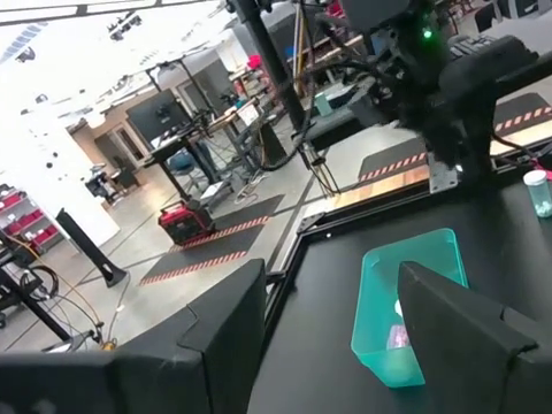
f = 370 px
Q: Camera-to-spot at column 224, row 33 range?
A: 4.88 m
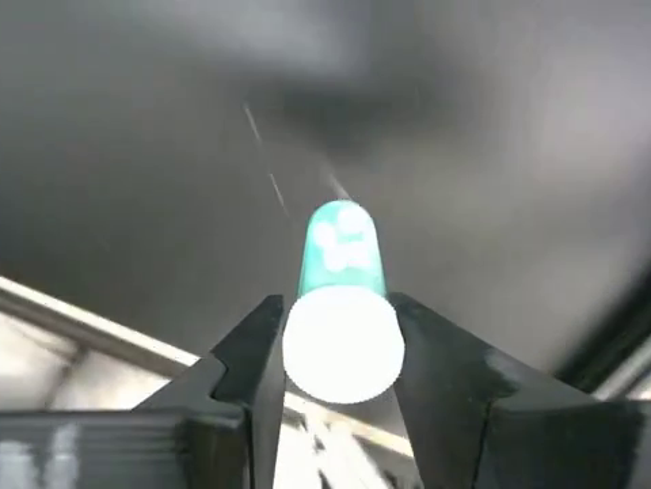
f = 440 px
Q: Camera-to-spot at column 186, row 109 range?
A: 0.19 m
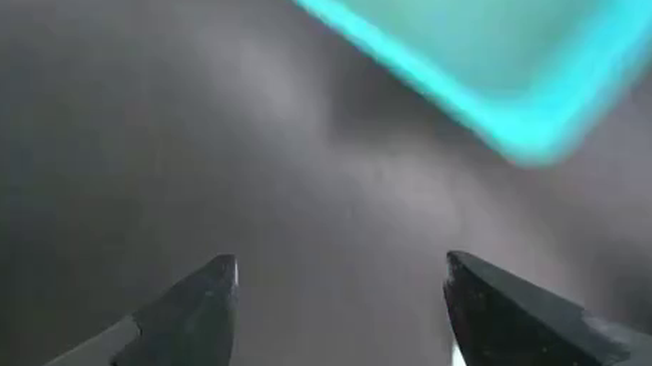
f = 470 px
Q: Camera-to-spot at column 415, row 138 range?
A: 0.27 m
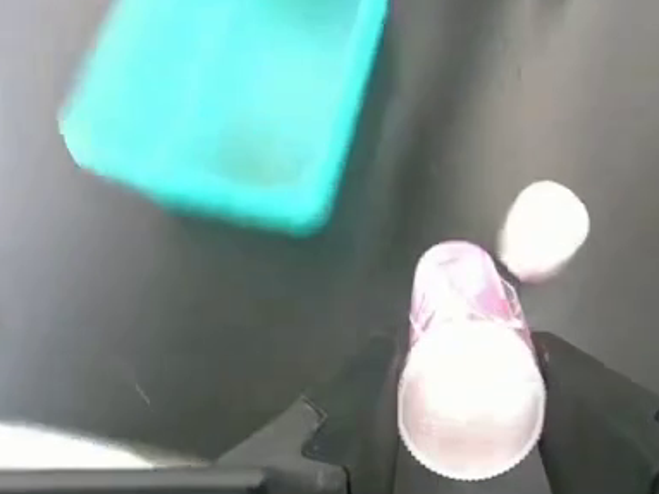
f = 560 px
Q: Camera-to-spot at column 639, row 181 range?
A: 0.30 m
